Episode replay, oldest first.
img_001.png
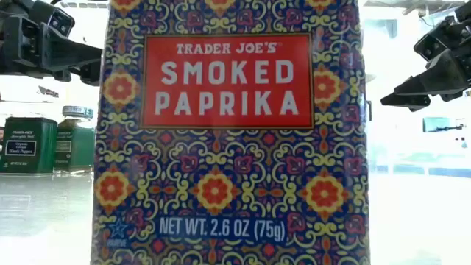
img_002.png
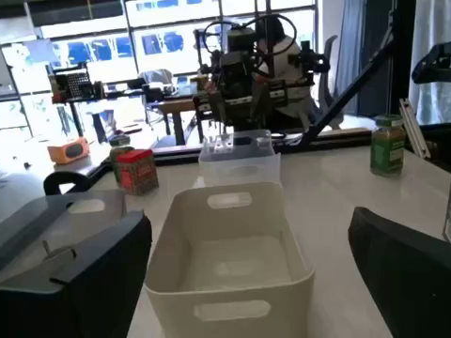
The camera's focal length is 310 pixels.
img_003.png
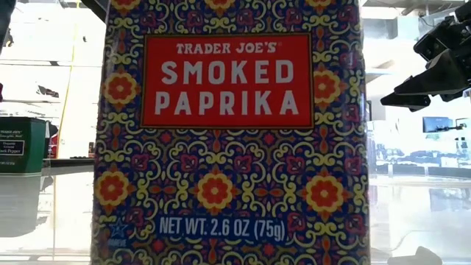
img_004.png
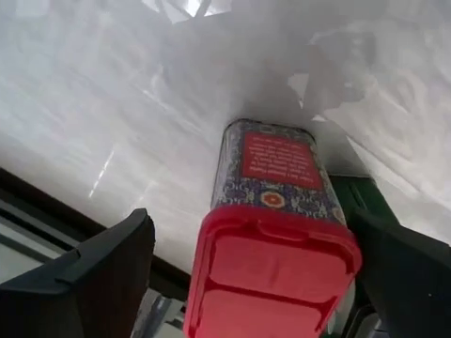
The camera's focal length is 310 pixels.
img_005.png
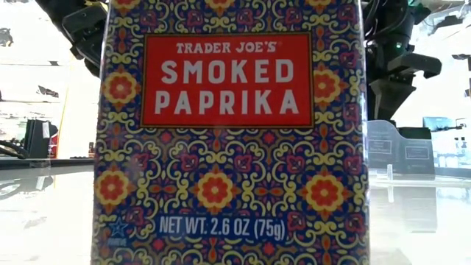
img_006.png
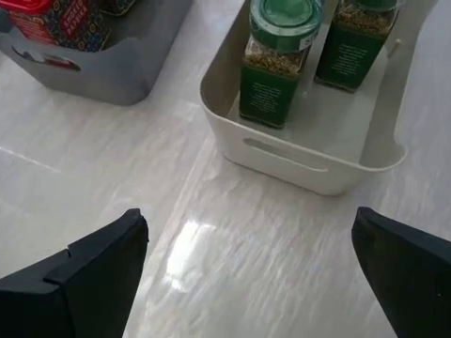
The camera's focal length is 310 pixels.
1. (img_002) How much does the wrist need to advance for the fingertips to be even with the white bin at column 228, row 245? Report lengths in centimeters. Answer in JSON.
{"answer_cm": 24.3}
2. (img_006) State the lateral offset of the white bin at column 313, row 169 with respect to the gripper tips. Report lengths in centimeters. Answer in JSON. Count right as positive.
{"right_cm": 5.2}
